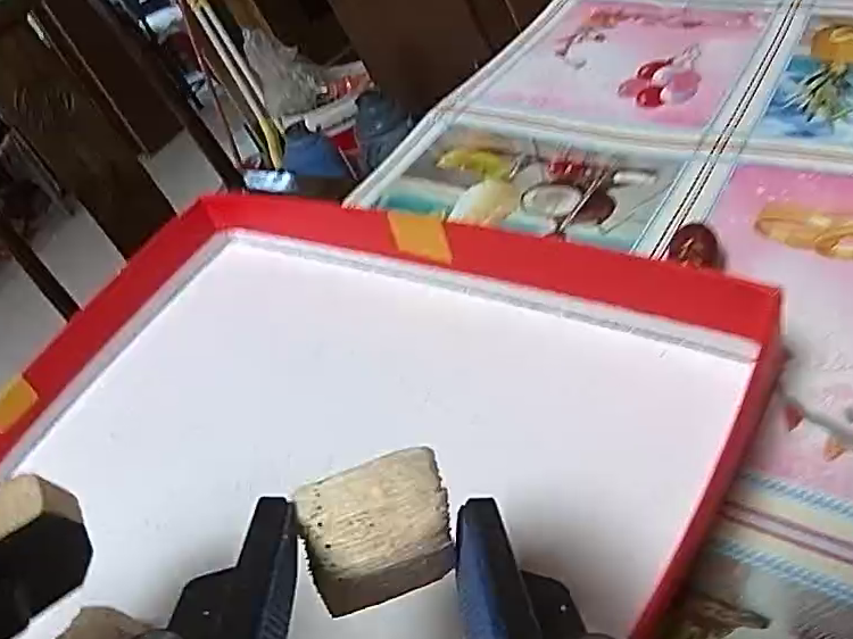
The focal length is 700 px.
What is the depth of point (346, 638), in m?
0.17
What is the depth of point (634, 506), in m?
0.16
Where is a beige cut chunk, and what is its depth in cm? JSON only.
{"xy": [374, 527], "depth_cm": 11.4}
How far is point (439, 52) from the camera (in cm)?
150.9
